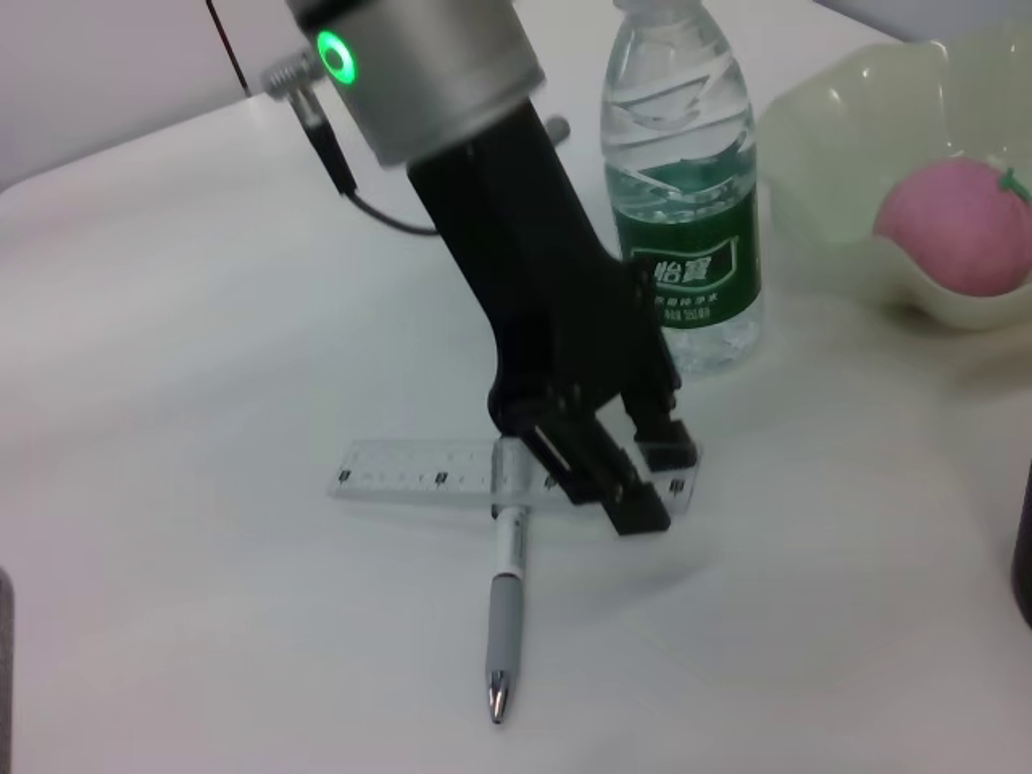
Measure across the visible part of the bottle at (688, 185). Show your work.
Real span ≈ 5.6 cm
Edges: (609, 189), (755, 183)
Span in pixels = √((755 - 609)² + (189 - 183)²) = 146 px
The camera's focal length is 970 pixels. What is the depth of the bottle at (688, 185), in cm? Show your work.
Depth = focal length × real span / span in pixels = 970 × 5.6 / 146 = 37.2 cm
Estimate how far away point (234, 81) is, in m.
0.791
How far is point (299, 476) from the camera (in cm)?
43.9
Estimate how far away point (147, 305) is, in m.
0.578
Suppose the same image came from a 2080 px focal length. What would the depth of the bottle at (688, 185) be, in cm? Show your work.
Depth = focal length × real span / span in pixels = 2080 × 5.6 / 146 = 79.8 cm
